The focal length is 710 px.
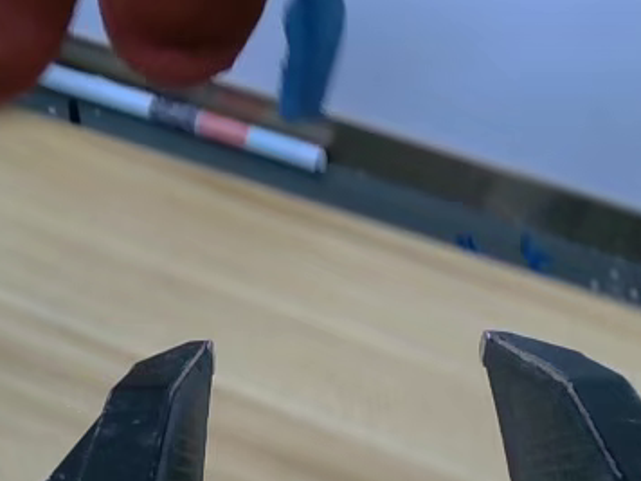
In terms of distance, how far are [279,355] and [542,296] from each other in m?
0.109

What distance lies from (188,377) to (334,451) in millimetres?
167

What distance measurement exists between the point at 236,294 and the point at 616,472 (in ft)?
0.706

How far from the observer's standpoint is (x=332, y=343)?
0.264 meters

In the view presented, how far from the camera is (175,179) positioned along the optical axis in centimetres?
30.0

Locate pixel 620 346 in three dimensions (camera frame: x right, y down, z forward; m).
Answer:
(0.117, 0.042, 0.276)

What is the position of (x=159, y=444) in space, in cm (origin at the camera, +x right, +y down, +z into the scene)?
(-1.6, 2.0, 6.8)

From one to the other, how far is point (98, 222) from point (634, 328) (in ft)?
0.717

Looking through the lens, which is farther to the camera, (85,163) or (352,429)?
(85,163)

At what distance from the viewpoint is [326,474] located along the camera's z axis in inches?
9.07

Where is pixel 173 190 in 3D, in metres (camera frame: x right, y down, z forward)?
(-0.062, -0.021, 0.297)

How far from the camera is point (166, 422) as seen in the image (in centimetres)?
7.1

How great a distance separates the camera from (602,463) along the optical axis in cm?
6.6

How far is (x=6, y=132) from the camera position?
0.311 metres

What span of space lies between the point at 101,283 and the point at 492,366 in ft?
0.652

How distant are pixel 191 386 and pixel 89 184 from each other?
230 millimetres

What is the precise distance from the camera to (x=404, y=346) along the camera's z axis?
0.267 metres

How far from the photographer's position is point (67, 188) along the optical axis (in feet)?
0.961

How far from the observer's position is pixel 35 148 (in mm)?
306
